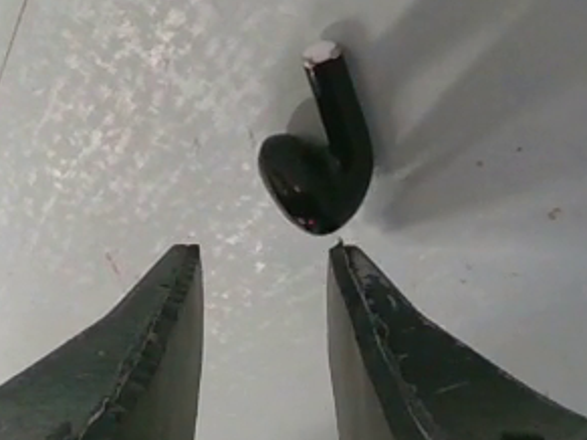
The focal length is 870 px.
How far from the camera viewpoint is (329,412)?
20.1 centimetres

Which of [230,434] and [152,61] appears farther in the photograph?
[230,434]

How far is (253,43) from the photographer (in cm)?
13.6

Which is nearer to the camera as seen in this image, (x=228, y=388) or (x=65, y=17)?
(x=65, y=17)

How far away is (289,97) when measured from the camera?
0.462ft

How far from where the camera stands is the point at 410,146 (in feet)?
0.451

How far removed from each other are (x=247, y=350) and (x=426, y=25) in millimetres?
99

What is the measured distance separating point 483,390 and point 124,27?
9.0 cm

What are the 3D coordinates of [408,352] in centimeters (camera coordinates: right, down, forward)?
(1.2, 1.4, 9.5)

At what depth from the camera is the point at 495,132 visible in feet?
0.424

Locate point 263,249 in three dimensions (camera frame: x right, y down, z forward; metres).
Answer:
(-0.006, 0.005, 0.170)

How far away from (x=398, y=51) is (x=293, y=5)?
0.017 metres

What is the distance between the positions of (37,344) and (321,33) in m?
0.146

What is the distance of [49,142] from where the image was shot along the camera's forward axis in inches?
6.86

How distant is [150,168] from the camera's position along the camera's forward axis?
0.167 metres

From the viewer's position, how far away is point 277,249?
16.8cm

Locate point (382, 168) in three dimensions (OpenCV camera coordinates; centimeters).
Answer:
(1.4, -0.9, 14.3)

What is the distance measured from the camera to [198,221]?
172 mm

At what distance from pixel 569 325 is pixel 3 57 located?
0.114 metres

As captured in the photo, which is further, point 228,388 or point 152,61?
point 228,388
